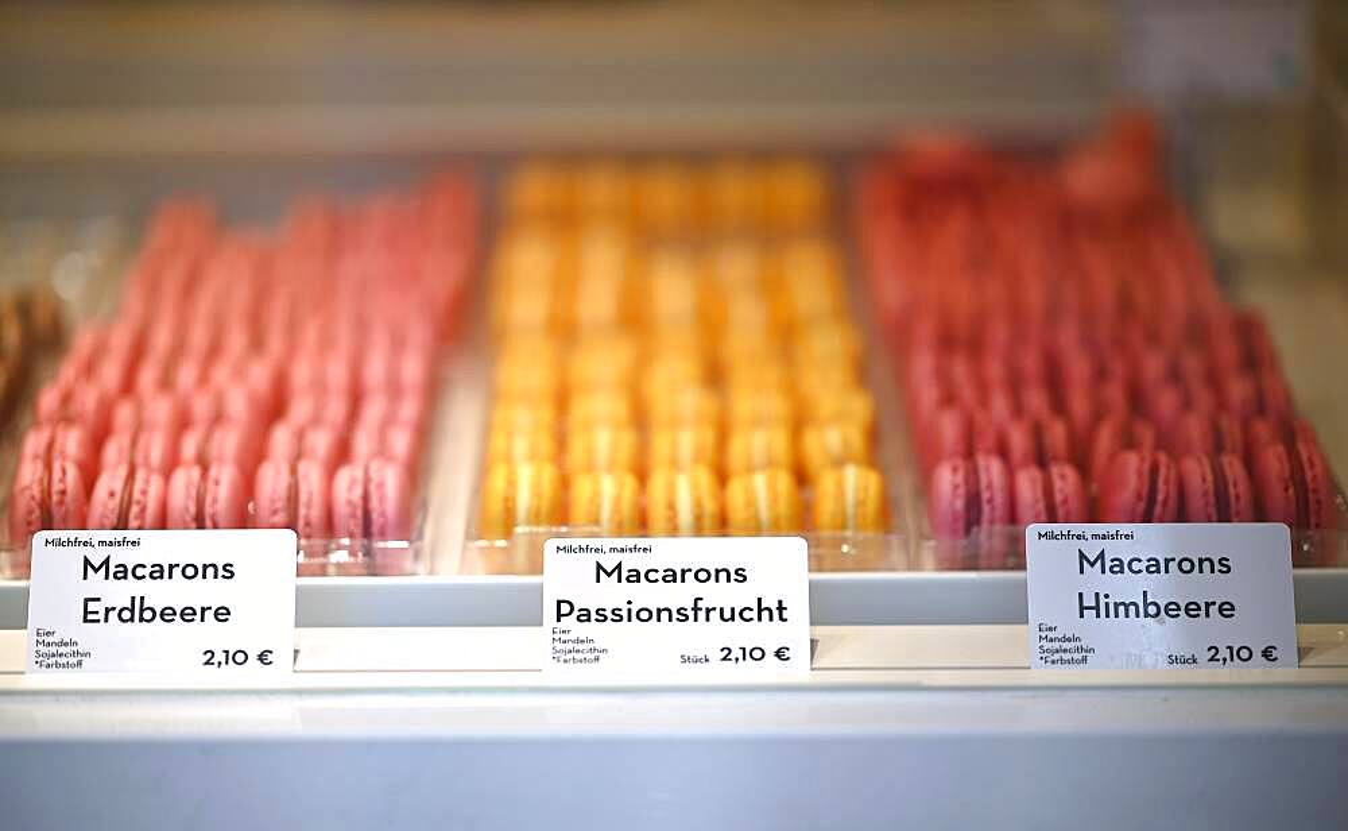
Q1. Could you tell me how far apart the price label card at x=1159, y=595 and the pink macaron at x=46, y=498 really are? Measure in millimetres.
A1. 379

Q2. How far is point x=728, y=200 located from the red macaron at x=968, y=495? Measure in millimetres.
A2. 308

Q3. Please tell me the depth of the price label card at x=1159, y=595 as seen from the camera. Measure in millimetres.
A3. 752

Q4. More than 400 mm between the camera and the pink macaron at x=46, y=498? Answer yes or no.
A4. yes

